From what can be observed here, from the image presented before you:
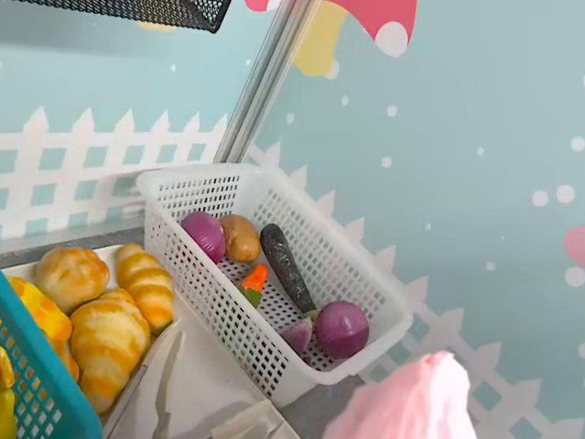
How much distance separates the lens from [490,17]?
0.645m

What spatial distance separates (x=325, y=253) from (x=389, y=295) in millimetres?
115

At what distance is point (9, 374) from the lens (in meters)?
0.383

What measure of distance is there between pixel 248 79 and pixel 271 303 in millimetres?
322

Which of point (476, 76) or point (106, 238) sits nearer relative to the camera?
point (476, 76)

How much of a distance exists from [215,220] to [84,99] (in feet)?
0.751

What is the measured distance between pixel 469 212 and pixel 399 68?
20.1 centimetres

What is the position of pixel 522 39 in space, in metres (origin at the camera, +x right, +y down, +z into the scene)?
(0.266, -0.194, 0.627)

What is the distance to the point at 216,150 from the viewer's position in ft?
2.878

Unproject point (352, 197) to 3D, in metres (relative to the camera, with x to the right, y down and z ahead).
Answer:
(0.088, -0.030, 0.785)

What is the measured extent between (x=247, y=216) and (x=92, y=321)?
0.366 metres

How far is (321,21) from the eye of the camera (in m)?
0.781

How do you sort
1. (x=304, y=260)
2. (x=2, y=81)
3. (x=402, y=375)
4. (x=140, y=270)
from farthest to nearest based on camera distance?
(x=304, y=260) > (x=140, y=270) > (x=2, y=81) > (x=402, y=375)

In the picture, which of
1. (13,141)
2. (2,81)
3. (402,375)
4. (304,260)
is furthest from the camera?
(304,260)

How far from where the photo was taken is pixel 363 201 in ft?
2.542

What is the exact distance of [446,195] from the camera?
0.702m

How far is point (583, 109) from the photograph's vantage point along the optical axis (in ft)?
1.965

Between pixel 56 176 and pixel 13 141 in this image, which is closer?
pixel 13 141

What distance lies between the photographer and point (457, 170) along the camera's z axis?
689 mm

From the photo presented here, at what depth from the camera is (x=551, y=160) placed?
62.4 cm

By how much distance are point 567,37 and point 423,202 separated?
24.3 cm

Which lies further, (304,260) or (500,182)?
(304,260)

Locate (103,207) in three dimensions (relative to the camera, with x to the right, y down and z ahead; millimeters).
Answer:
(-271, -15, 763)
